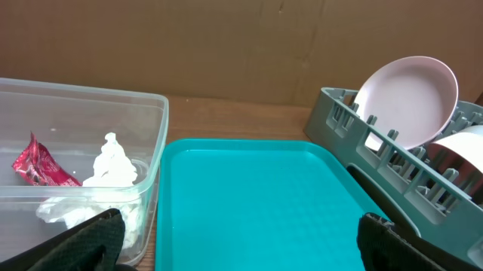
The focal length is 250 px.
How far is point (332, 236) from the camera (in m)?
0.308
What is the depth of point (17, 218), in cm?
19.1
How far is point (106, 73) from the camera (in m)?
0.544
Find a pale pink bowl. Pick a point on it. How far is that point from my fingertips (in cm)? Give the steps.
Where the fingertips would meet: at (239, 222), depth ≈ 9.5 cm
Pale pink bowl: at (408, 93), depth ≈ 44.2 cm
Forward = object depth - fingertip depth = 44.2 - 9.5 = 34.7 cm
Right of the fingertips ≈ 30.4 cm
Down from the fingertips ≈ -11.2 cm
Total distance = sqrt(forward^2 + right^2 + down^2) = sqrt(34.7^2 + 30.4^2 + (-11.2)^2) = 47.5 cm
